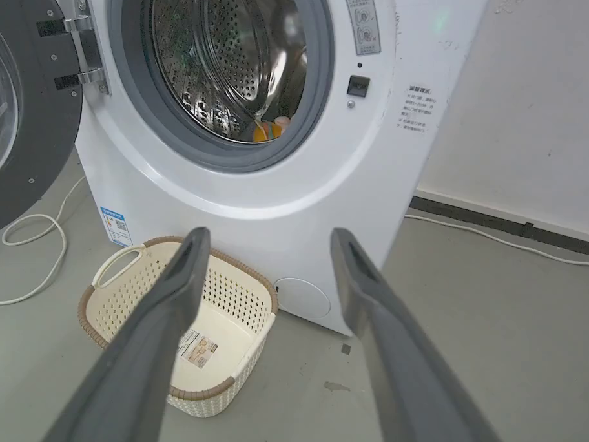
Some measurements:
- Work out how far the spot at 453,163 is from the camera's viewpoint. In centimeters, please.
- about 91.2 centimeters
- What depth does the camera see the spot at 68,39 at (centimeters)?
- about 41.7 centimeters
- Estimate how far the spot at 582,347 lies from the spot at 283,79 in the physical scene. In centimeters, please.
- about 89.3 centimeters
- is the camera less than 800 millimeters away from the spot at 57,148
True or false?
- true
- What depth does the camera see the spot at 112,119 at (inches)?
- about 20.8 inches
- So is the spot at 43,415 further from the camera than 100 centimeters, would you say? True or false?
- false
